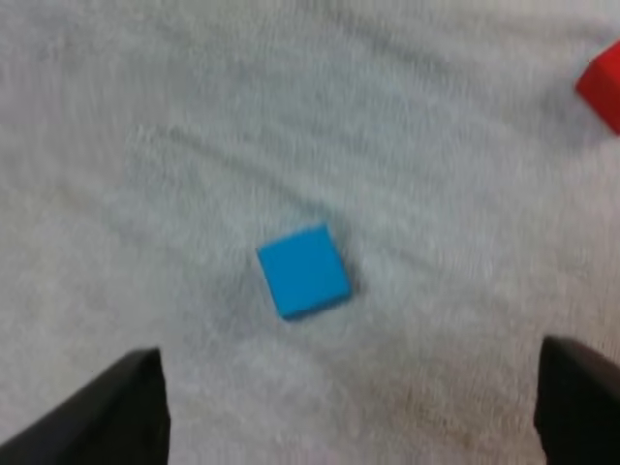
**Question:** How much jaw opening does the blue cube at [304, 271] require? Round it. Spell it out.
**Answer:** Four centimetres.

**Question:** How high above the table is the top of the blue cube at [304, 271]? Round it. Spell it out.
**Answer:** Four centimetres.

